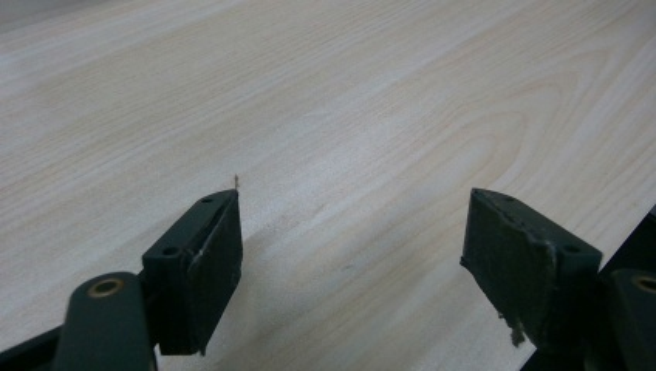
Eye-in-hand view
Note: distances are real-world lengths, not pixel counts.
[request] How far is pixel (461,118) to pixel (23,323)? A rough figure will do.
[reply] 0.17 meters
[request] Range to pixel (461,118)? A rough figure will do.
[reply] 0.15 meters
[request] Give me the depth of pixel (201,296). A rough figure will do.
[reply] 0.07 meters
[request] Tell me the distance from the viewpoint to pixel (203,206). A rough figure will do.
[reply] 0.08 meters
